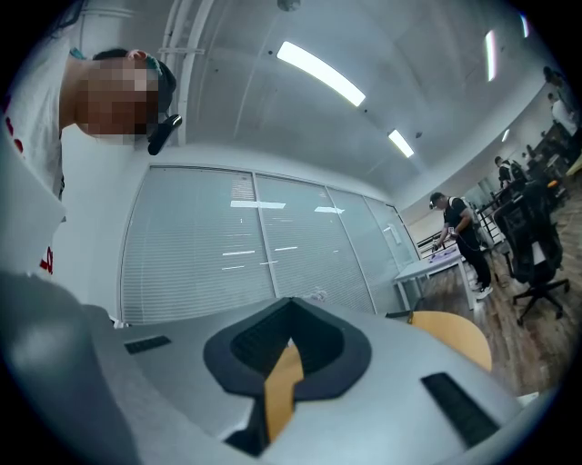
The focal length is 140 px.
* **camera depth of the point at (245,163):** 1.43 meters
* **distance from camera to the point at (289,110):** 1.79 meters
* **the point at (229,305) depth (from camera):** 0.78 meters
* **the point at (366,137)/the point at (211,139) closer to camera:** The point at (211,139)
* **less depth (the point at (375,286) vs the point at (385,217)):** The point at (375,286)
* **distance the point at (289,110) to the point at (366,137):** 1.84 meters
